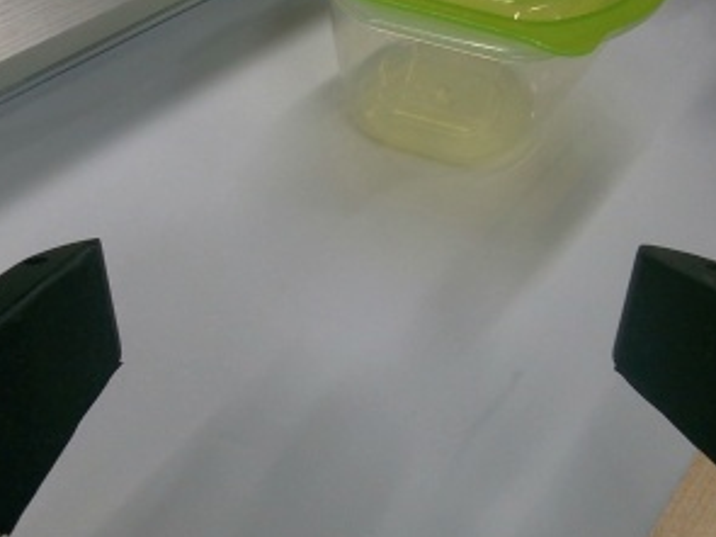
Guess how far pixel column 666, row 273 is from the lens. Answer in centimeters. No need to be exact. Format: JSON

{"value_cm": 8}

the depth at pixel column 523, row 443 in centimeters? No need to be exact. Format: JSON

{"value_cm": 13}

Along the viewing direction, how far away is pixel column 120, row 533 in centimeters? No need to be exact. Format: JSON

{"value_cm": 11}

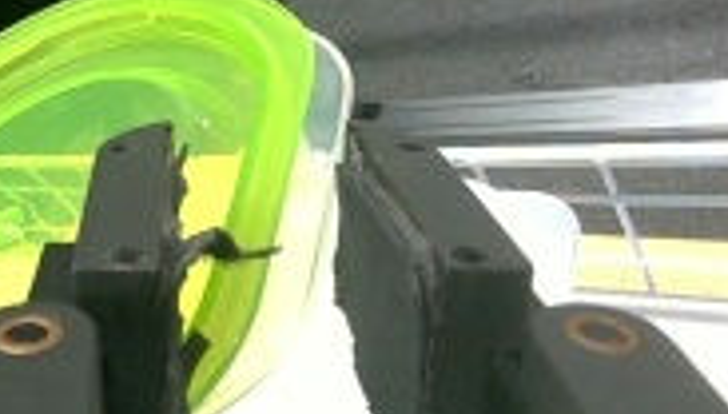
Guess how far pixel column 582, row 77 is from the lens. Answer in centimeters. No need to be exact. Format: JSON

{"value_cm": 139}

the depth at pixel column 407, row 208 in centimeters? No need to be exact. Format: JSON

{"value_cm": 9}

Along the viewing direction, how far away is pixel column 419, row 1 in centimeters? No need to be exact. Format: JSON

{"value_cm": 164}

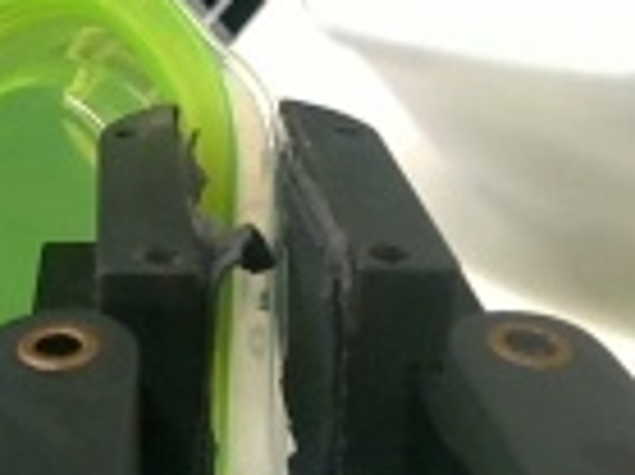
Guess how far pixel column 619, row 468 is from the lens. Answer in centimeters. No need to be exact. Format: JSON

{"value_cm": 7}

the depth at pixel column 500, row 125 in centimeters? No need to be exact. Format: JSON

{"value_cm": 20}

Along the viewing direction, how far away is pixel column 322, row 276 in centimeters? No need to be exact. Format: JSON

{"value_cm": 9}

